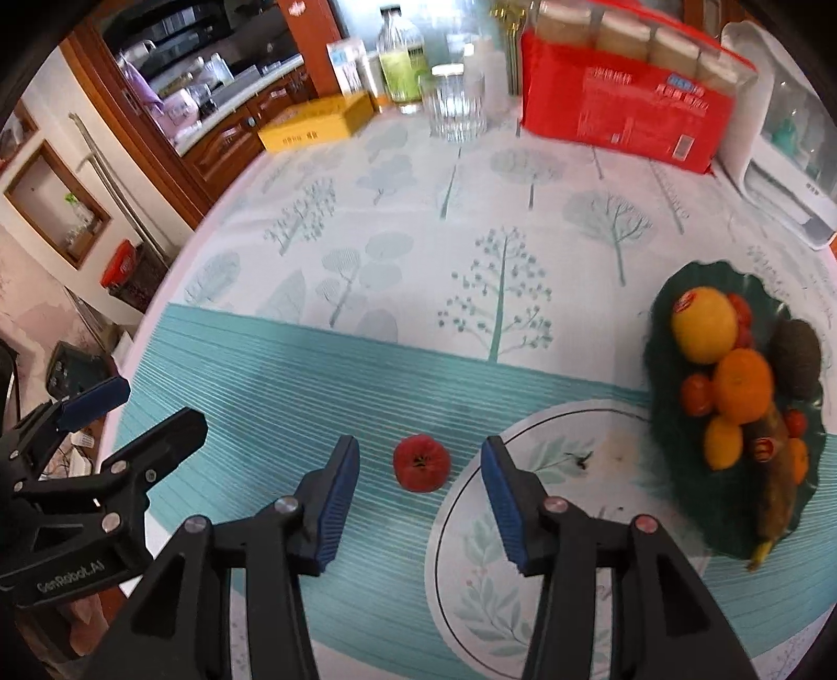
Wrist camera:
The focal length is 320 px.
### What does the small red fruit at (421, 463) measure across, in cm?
3 cm or so.

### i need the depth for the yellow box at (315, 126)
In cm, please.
The depth is 38 cm.

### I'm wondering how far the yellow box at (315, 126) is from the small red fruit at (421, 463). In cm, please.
roughly 50 cm

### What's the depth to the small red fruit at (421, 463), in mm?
Around 169 mm.

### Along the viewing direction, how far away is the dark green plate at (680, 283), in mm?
Its depth is about 181 mm.

